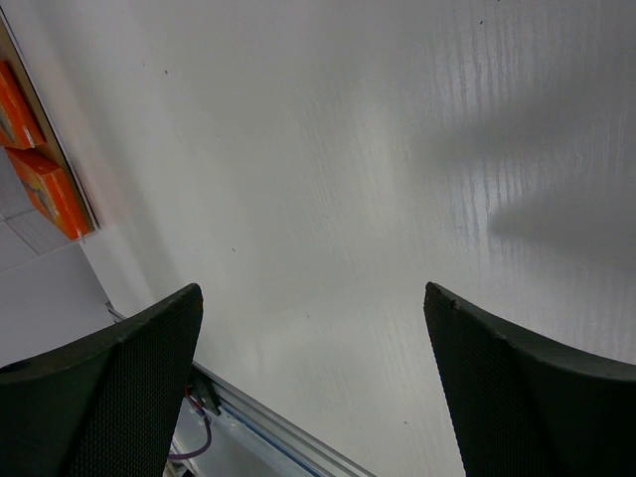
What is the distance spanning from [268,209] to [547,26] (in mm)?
177

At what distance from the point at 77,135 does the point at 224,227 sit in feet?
0.891

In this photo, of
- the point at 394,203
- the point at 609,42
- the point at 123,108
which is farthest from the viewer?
the point at 123,108

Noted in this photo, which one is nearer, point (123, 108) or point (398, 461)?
point (398, 461)

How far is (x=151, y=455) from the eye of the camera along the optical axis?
10.3 centimetres

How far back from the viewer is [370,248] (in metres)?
0.207

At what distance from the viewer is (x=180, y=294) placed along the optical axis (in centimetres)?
12.9

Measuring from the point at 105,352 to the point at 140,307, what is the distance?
58.5 cm

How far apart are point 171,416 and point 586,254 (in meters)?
0.149

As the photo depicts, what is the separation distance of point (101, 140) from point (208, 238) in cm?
17.7

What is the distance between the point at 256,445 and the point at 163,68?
1.514 ft

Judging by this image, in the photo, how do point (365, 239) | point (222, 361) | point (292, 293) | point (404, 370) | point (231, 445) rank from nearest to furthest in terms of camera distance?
1. point (365, 239)
2. point (404, 370)
3. point (292, 293)
4. point (222, 361)
5. point (231, 445)

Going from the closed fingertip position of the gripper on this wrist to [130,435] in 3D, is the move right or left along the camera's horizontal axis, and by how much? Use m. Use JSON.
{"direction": "left", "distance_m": 0.042}

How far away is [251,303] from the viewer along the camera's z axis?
33.3 centimetres

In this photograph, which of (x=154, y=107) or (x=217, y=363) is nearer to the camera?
(x=154, y=107)

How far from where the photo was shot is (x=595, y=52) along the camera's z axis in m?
0.110

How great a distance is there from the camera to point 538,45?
118 mm

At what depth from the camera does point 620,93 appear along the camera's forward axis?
110 millimetres

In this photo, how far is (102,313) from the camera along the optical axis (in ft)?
2.665

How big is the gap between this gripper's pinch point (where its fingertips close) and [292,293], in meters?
0.134

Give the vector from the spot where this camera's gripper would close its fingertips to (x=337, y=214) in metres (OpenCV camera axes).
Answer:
(0.013, -0.034, 0.063)

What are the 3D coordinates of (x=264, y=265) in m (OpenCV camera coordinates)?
(-0.038, 0.020, 0.289)

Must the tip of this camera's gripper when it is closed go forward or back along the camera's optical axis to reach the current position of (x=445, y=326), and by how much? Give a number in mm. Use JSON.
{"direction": "back", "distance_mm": 24}

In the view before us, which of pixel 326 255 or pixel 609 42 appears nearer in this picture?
pixel 609 42

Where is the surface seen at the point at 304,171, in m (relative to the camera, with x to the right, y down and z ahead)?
(-0.006, -0.037, 0.215)

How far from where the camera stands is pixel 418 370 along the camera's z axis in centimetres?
22.5

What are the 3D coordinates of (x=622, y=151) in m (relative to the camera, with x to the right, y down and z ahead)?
(0.092, -0.027, 0.116)
